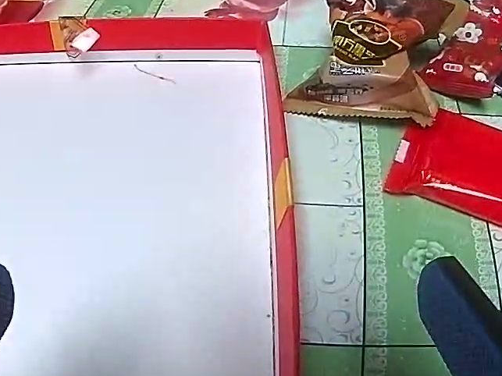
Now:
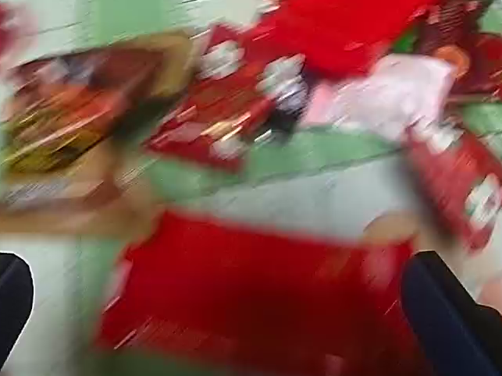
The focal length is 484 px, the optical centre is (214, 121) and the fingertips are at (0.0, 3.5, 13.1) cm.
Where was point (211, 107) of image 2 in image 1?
[467, 56]
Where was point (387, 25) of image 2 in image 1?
out of view
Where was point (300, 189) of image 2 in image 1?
out of view
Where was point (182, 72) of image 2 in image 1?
[452, 28]
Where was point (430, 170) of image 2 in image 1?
out of view
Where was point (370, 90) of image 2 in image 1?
out of view
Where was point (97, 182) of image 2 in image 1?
[401, 76]
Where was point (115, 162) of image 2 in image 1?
[408, 70]
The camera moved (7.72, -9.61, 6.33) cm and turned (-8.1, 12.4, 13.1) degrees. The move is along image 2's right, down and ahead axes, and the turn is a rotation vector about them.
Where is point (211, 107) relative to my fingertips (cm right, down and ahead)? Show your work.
Match in image 1: (467, 56)
Lens distortion: too large to triangulate
Depth by eye ≈ 20.7 cm
Right of the camera = (x - centre x) · depth / focal length = (211 - 214) · 20.7 / 484 = -0.1 cm
Down from the camera = (y - centre y) · depth / focal length = (107 - 121) · 20.7 / 484 = -0.6 cm
From the fingertips = (right, down, depth) - fingertips = (-0.1, -0.6, 20.7) - (0.0, 3.5, 13.1) = (-0.1, -4.1, 7.6) cm
Would the fingertips close on that exact spot? no
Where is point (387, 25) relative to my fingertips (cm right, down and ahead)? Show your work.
Match in image 1: out of view, so can't triangulate
Depth by eye ≈ 21.5 cm
Right of the camera ≈ 8.2 cm
Down from the camera ≈ -4.6 cm
From the fingertips = (right, down, depth) - fingertips = (8.2, -4.6, 21.5) - (0.0, 3.5, 13.1) = (8.2, -8.1, 8.4) cm
Would the fingertips close on that exact spot? no
